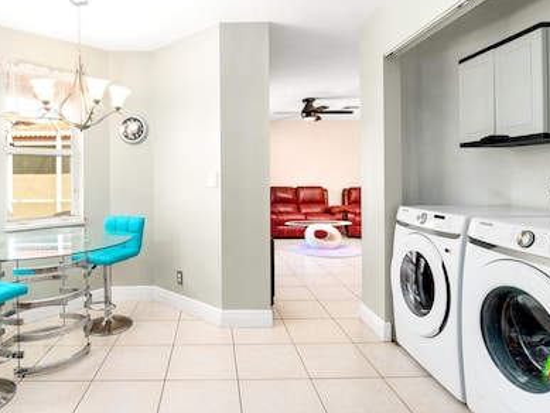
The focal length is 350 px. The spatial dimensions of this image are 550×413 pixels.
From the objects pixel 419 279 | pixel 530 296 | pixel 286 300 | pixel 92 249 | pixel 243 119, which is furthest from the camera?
pixel 286 300

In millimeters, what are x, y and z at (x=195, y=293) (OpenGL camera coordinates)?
(-720, -746, -3106)

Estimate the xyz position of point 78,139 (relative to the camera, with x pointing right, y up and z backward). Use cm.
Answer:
(-189, 64, -307)

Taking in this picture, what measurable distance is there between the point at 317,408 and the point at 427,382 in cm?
74

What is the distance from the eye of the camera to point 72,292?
2.43 m

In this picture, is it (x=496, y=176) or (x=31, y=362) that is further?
(x=496, y=176)

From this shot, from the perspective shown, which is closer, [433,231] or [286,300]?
[433,231]

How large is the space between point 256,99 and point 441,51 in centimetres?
149

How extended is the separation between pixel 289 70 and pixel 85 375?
3.66m

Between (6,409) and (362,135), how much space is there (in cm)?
303

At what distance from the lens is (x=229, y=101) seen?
279cm

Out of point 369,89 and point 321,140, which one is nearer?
point 369,89

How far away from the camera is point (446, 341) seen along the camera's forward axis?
2135 mm

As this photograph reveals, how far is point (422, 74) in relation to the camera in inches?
120

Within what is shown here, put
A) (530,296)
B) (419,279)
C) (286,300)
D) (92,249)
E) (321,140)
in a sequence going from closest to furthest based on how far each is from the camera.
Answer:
(530,296) < (92,249) < (419,279) < (286,300) < (321,140)

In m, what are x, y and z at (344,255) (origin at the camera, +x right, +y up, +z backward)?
(0.98, -0.70, -5.72)

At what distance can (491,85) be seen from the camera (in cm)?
227

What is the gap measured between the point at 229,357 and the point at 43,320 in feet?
5.49

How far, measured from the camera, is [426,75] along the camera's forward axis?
3.02 meters

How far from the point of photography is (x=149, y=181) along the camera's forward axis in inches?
130

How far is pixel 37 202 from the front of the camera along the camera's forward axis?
293 cm

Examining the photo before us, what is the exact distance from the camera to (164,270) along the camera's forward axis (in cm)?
332

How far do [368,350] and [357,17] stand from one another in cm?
250
